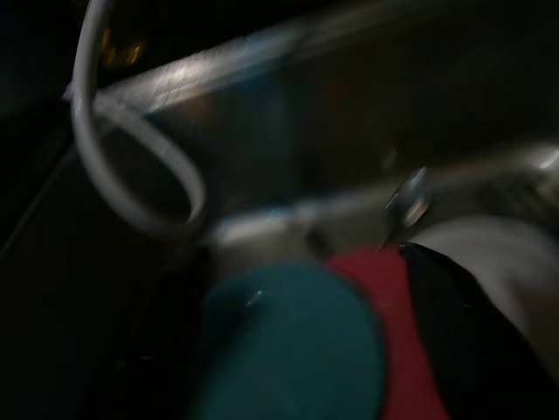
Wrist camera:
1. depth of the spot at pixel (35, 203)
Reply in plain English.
The range from the camera to the spot at pixel (35, 203) is 298 mm.
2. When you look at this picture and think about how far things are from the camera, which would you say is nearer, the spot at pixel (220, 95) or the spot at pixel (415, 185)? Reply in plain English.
Between the spot at pixel (220, 95) and the spot at pixel (415, 185), the one more in the foreground is the spot at pixel (220, 95).
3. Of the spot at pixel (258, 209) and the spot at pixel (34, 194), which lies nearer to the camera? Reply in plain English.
Looking at the spot at pixel (258, 209) and the spot at pixel (34, 194), what sits nearer the lens is the spot at pixel (34, 194).
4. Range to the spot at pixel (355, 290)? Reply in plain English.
Seen from the camera, the spot at pixel (355, 290) lies at a depth of 313 mm.
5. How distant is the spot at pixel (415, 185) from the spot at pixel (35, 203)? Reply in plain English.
Straight-line distance, the spot at pixel (35, 203) to the spot at pixel (415, 185): 376 mm.
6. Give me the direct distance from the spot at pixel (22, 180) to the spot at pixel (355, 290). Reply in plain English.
The 3D distance between the spot at pixel (22, 180) and the spot at pixel (355, 290) comes to 303 mm.
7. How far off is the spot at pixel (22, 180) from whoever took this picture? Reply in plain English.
Measured from the camera, the spot at pixel (22, 180) is 300 mm away.
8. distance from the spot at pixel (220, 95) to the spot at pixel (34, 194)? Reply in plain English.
The distance from the spot at pixel (220, 95) to the spot at pixel (34, 194) is 186 mm.
